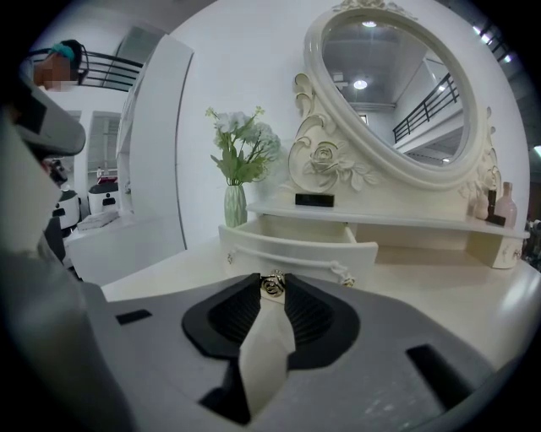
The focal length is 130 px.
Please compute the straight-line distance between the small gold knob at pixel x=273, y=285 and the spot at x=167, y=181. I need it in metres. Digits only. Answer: 0.766
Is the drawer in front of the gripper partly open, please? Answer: Yes, it is partly open.
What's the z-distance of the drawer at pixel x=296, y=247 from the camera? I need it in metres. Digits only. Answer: 0.122
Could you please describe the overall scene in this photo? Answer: A gripper is reaching toward a partly open drawer on a cream-colored vanity with carved floral decoration and a mirror. A vase of pale flowers stands beside the drawer, and a few small items sit on the vanity. White walls and dark railings can be seen in the background.
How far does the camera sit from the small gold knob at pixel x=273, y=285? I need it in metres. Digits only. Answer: 0.101
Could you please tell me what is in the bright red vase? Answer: The vase is actually pale green, and it holds pale flowers with green leaves.
